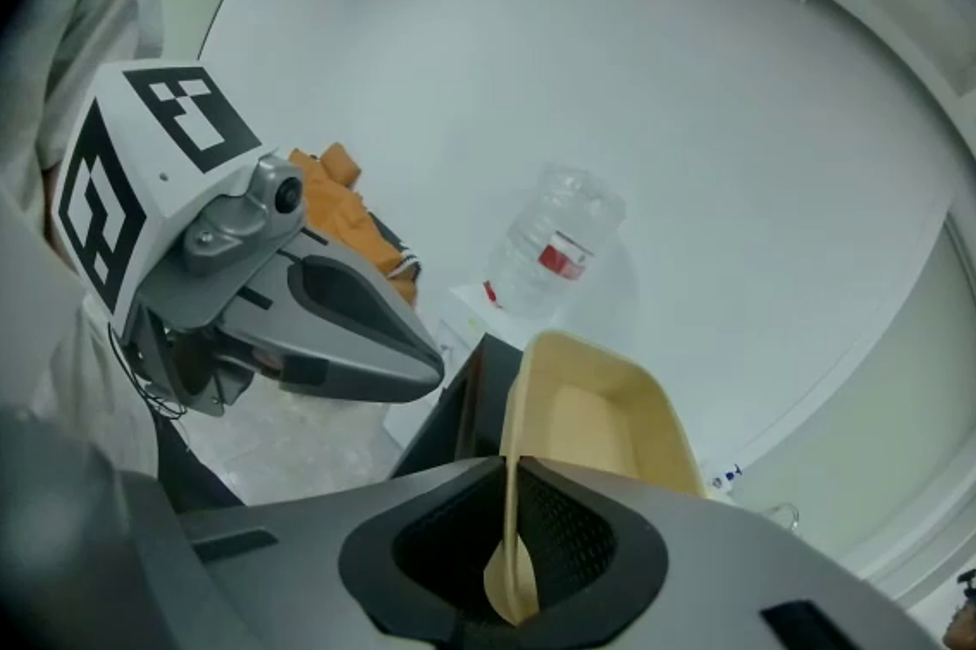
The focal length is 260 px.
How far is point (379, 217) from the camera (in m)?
1.247
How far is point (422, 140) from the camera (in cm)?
103.1
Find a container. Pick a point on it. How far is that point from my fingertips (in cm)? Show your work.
Where the fingertips would meet: pixel (505, 450), depth ≈ 10.7 cm
Container: pixel (570, 217), depth ≈ 63.2 cm
Ahead = object depth - fingertip depth = 63.2 - 10.7 = 52.5 cm
Right of the fingertips ≈ 13.4 cm
Down from the fingertips ≈ -33.8 cm
Total distance = √(ahead² + right² + down²) = √(52.5² + 13.4² + (-33.8)²) = 63.9 cm
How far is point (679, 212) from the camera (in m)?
0.720
